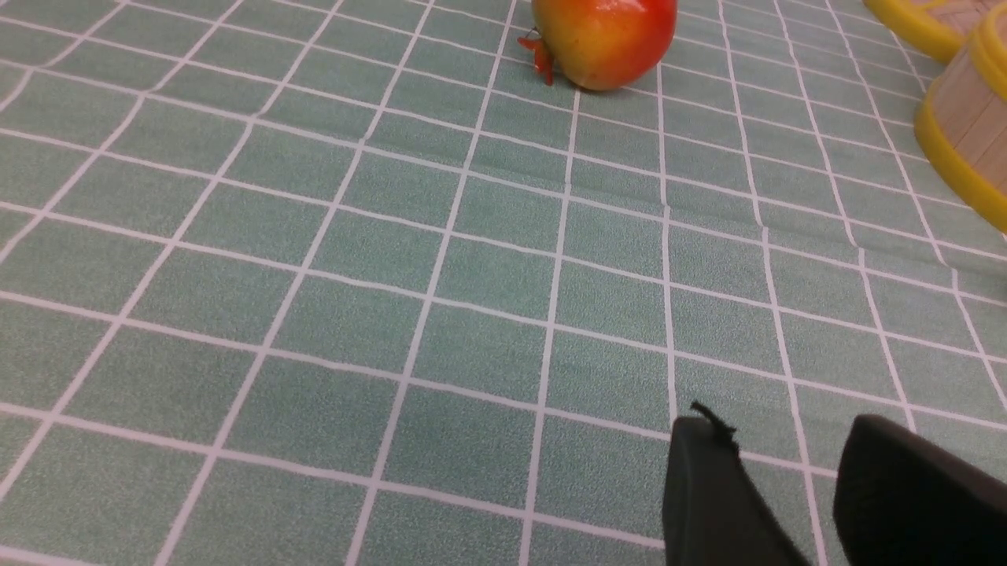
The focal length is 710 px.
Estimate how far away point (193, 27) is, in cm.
36.4
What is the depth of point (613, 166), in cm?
35.6
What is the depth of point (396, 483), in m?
0.22
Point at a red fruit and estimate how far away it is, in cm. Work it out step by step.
Position in the image: (605, 39)
Edges: (522, 45), (669, 45)
Size in the image = 669 - 522 = 147 px
Actual size: about 8.0 cm
Distance from the camera = focal length * actual size / size in the image = 710 * 8.0 / 147 = 38.6 cm
